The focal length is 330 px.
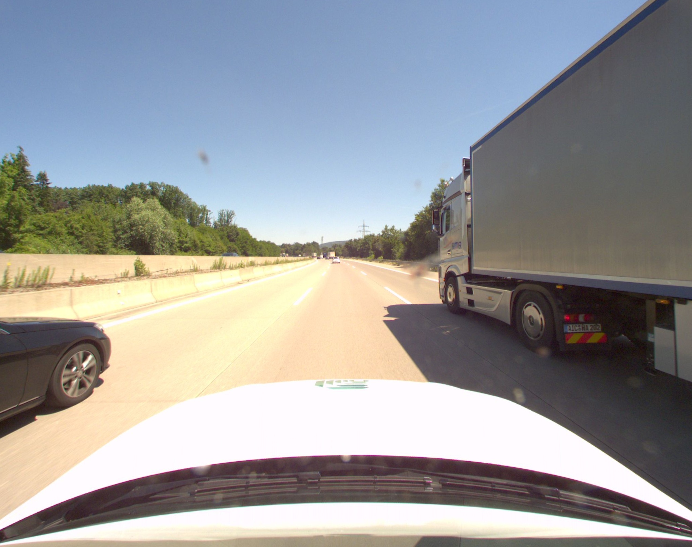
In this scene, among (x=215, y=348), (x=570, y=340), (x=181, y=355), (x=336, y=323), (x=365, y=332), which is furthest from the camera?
(x=336, y=323)

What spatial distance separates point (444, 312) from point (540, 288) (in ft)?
12.0

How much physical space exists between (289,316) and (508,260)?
17.7 ft

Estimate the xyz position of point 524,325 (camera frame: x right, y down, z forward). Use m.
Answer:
(2.91, 0.82, 5.54)

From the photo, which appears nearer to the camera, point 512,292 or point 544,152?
point 544,152

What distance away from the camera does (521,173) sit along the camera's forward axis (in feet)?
17.7

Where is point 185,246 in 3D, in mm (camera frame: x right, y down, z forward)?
(-33459, -5497, 67499)

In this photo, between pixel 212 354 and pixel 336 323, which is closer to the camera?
pixel 212 354

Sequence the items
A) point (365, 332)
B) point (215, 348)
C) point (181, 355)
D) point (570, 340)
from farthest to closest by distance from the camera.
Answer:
point (365, 332) → point (215, 348) → point (181, 355) → point (570, 340)

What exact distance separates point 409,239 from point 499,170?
59278 millimetres

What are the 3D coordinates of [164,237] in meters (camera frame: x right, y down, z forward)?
(-29.85, -5.80, 53.37)

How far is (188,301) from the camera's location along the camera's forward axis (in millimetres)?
12079

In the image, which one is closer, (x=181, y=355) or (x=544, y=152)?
(x=544, y=152)

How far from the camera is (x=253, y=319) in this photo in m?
8.30

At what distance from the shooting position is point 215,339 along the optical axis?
20.9 ft

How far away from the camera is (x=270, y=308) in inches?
406

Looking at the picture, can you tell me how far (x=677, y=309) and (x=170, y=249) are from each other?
63.2 m

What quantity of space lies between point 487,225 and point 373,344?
3.54m

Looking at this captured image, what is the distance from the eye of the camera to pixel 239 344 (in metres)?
5.94

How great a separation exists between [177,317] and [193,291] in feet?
21.1

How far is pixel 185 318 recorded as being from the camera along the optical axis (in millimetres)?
8593

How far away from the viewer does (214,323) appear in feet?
26.3

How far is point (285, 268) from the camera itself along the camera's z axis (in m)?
41.4
